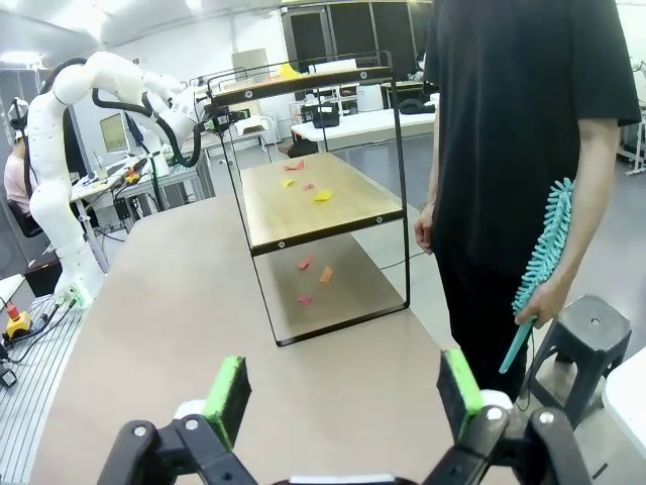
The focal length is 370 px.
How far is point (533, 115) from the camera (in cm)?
49.5
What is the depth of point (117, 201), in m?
2.20
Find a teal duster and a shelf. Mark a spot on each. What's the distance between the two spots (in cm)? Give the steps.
Teal duster: at (543, 253), depth ≈ 57.5 cm
Shelf: at (303, 207), depth ≈ 52.8 cm
Offset across the image ≈ 43.2 cm
Depth offset = 57.5 − 52.8 = 4.7 cm
Distance = √(offset across the image² + depth offset²) = √(43.2² + 4.7²) = 43.5 cm
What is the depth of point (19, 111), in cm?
178.1
